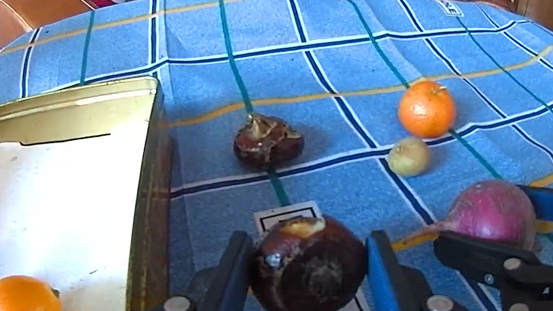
Operator: If you cut out the brown fruit at 307,265 and the small yellowish fruit at 409,157 and pasted them in a row reversing their left-to-right order, which would be leftmost, the brown fruit at 307,265 or the small yellowish fruit at 409,157?
Robot: the small yellowish fruit
Operator: From the camera's viewpoint, on which side of the brown fruit at 307,265 is the small yellowish fruit at 409,157 not located: right or left?
Robot: left
